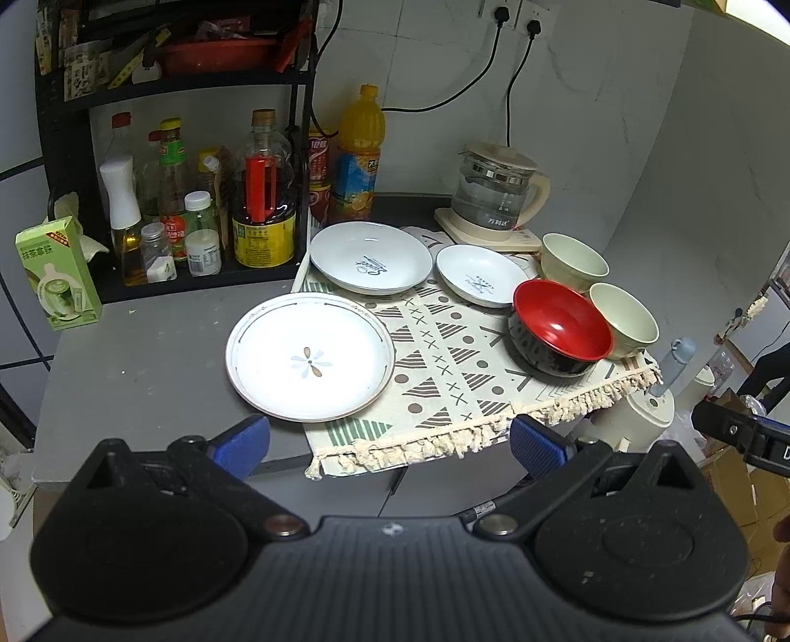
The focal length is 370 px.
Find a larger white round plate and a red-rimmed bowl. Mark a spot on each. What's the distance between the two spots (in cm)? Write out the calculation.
Larger white round plate: pixel (305, 357), depth ~ 44.1 cm
Red-rimmed bowl: pixel (561, 333), depth ~ 53.7 cm
Offset across the image ~ 37.1 cm
Depth offset = 53.7 - 44.1 = 9.6 cm
Distance = sqrt(offset across the image**2 + depth offset**2) = sqrt(37.1**2 + 9.6**2) = 38.3 cm
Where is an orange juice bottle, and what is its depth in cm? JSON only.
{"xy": [360, 137], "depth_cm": 55.8}
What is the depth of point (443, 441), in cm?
39.8
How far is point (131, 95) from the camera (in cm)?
30.4
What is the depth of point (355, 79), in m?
0.552
